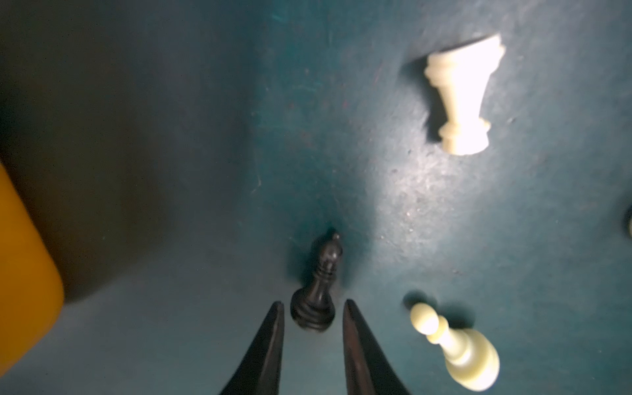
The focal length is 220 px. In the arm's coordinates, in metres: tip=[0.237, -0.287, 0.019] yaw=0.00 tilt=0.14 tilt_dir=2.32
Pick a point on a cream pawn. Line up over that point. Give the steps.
Cream pawn: at (455, 349)
Where the gripper would land: (313, 317)
Offset right in the image ≈ 0.059 m
Offset up in the image ≈ -0.008 m
Image right, in the arm's axes = (cos(yaw), sin(yaw)) = (cos(0.00), sin(0.00)) = (1.000, 0.000)
Image up, in the arm's axes = (-sin(yaw), cos(yaw)) = (0.000, 1.000)
Move = offset right × image right + offset up × image up = 0.059 × (1.000, 0.000) + (-0.008) × (0.000, 1.000) = (0.059, -0.008) m
New position = tip + move = (0.237, -0.287) + (0.059, -0.008) = (0.296, -0.295) m
Distance to move = √(0.059² + (-0.008)²) = 0.060 m
Lined up before moving (within 0.02 m)? 0.060 ≥ 0.02, so no
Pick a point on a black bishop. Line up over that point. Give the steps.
Black bishop: at (325, 264)
Where the gripper would land: (313, 317)
Offset right in the image ≈ 0.004 m
Offset up in the image ≈ 0.024 m
Image right, in the arm's axes = (cos(yaw), sin(yaw)) = (cos(0.00), sin(0.00)) = (1.000, 0.000)
Image up, in the arm's axes = (-sin(yaw), cos(yaw)) = (0.000, 1.000)
Move = offset right × image right + offset up × image up = 0.004 × (1.000, 0.000) + 0.024 × (0.000, 1.000) = (0.004, 0.024) m
New position = tip + move = (0.237, -0.287) + (0.004, 0.024) = (0.241, -0.263) m
Distance to move = √(0.004² + 0.024²) = 0.024 m
Lined up before moving (within 0.02 m)? 0.024 ≥ 0.02, so no
